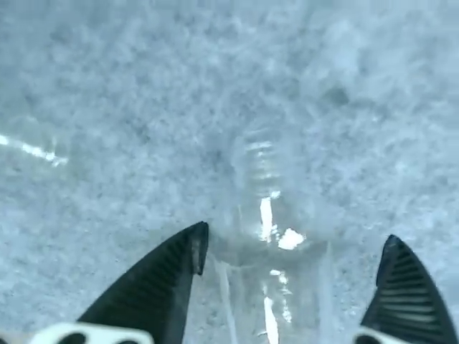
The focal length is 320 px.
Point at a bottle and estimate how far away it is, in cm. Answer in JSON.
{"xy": [273, 261], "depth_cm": 14.4}
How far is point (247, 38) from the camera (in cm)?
10.1
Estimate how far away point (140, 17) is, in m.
0.10
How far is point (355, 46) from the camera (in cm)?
9.8
